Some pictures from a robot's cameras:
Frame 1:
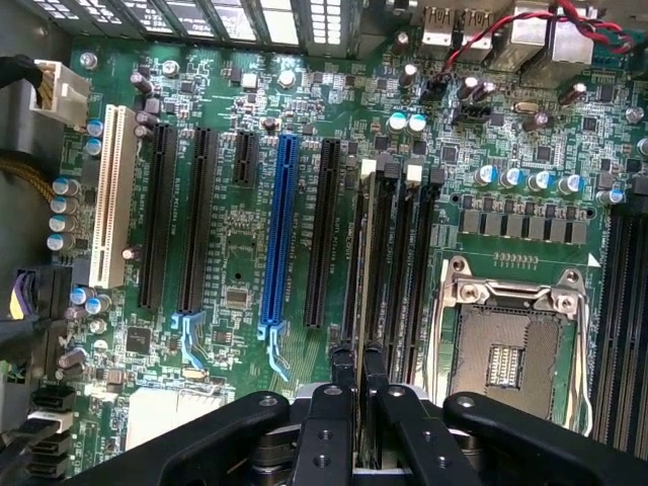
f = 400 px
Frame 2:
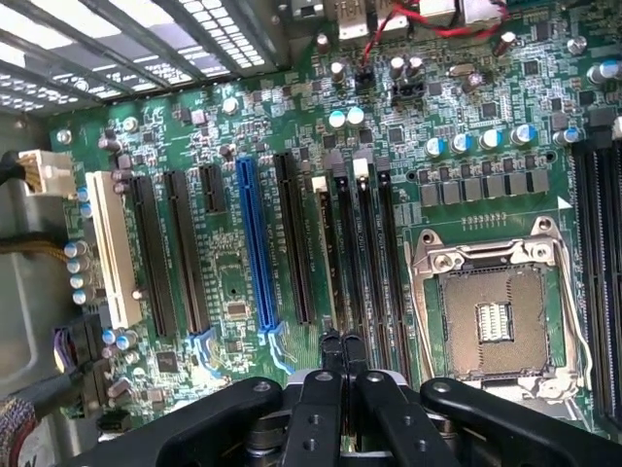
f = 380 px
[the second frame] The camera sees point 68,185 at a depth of 21.5 centimetres.
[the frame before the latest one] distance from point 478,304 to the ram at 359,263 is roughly 6.1 centimetres
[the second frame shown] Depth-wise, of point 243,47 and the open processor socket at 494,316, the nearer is point 243,47.
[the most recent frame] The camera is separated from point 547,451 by 7.8 centimetres.
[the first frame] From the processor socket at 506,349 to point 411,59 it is 15.1 centimetres.
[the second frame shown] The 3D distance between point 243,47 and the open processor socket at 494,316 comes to 17.6 centimetres.
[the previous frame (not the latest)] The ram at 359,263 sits 19.4 centimetres from the camera.
